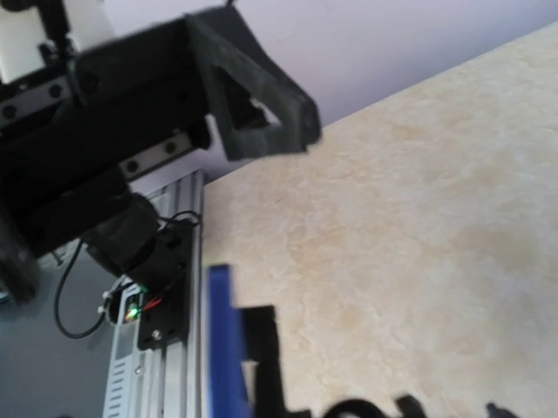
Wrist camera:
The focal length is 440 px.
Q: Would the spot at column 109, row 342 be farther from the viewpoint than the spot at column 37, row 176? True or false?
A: true
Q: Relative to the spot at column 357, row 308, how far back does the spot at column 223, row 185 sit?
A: My estimate is 24.6cm.
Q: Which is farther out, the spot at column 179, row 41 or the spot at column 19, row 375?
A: The spot at column 19, row 375.
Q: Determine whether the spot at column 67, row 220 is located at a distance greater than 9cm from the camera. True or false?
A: true
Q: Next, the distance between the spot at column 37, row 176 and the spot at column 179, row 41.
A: Best guess: 7.9cm.
